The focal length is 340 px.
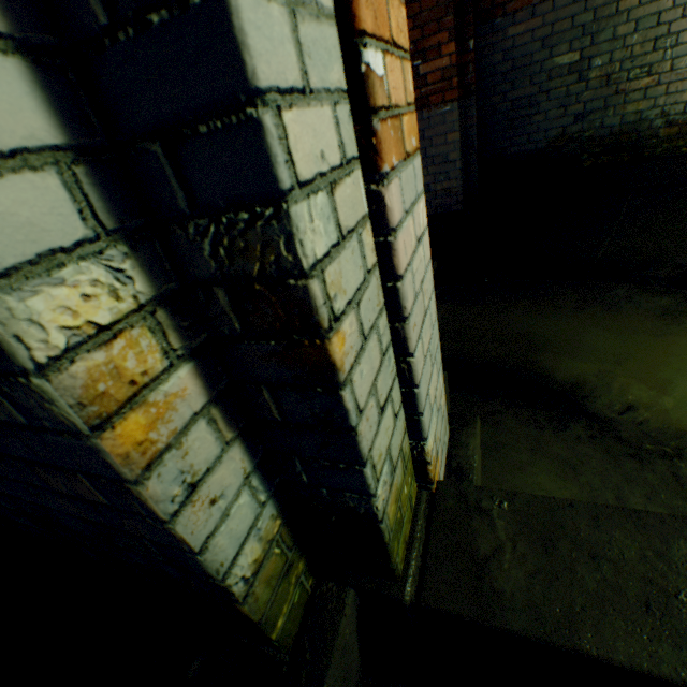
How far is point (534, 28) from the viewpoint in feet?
11.4

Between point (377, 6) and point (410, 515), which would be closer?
point (377, 6)

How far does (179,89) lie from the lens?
0.36 m

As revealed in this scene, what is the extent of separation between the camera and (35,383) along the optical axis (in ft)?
1.22

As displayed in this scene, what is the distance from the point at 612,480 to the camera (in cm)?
150

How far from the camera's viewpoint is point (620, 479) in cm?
150

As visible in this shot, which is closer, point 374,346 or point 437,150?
point 374,346

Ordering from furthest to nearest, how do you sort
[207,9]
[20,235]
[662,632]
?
[662,632] → [20,235] → [207,9]

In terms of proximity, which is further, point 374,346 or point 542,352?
point 542,352

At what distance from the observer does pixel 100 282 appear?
406mm

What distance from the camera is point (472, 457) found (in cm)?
125

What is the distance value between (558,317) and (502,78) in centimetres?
288

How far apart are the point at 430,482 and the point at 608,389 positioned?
1.75 meters

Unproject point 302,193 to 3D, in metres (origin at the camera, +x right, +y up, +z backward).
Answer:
(-0.05, 0.18, -0.41)

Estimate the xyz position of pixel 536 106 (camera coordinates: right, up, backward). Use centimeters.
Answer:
(214, 263, -381)

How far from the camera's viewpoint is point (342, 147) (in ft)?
1.71

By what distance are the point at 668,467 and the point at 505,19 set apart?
4.37 m

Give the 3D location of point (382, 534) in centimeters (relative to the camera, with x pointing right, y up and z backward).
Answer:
(8, -41, -74)

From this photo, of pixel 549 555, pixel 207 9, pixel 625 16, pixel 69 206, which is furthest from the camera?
pixel 625 16

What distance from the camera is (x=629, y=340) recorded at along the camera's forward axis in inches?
95.0

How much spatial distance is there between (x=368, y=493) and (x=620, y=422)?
5.72 feet

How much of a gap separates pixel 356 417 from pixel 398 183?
0.45m

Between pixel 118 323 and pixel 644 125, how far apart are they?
4.99m
